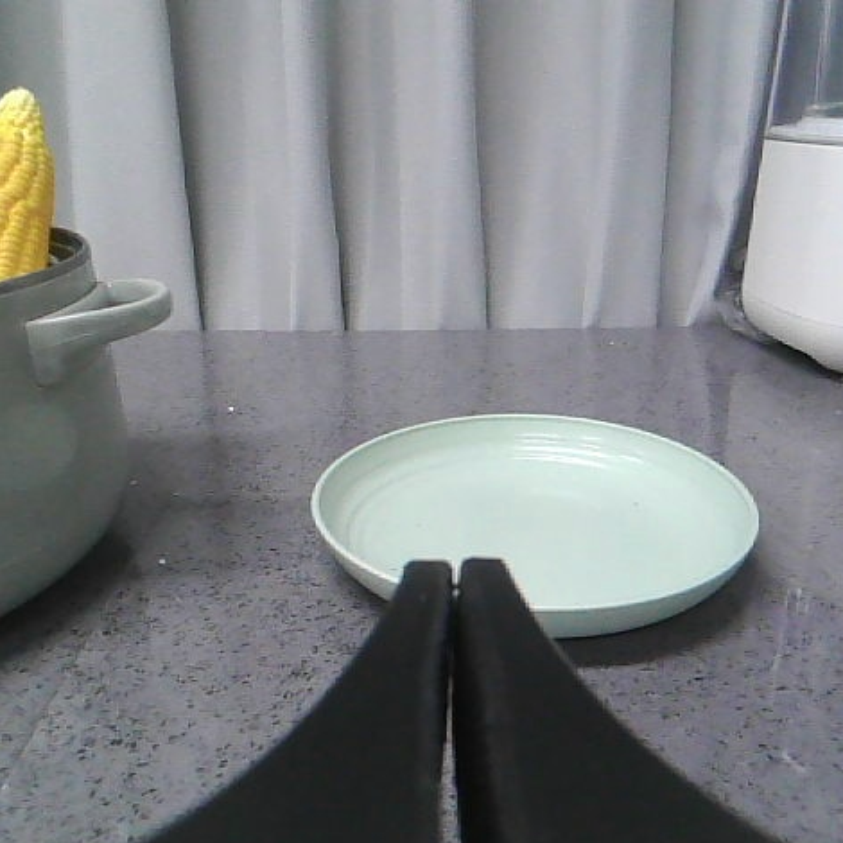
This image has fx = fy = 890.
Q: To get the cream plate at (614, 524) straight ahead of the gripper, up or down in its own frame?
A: down
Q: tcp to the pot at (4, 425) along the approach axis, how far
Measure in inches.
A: about 7.7 in
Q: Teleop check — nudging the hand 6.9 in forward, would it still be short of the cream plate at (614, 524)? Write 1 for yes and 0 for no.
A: 1
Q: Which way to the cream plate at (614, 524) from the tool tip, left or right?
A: right
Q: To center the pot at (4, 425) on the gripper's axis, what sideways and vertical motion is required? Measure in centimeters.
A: 15.9 cm left, 5.0 cm down
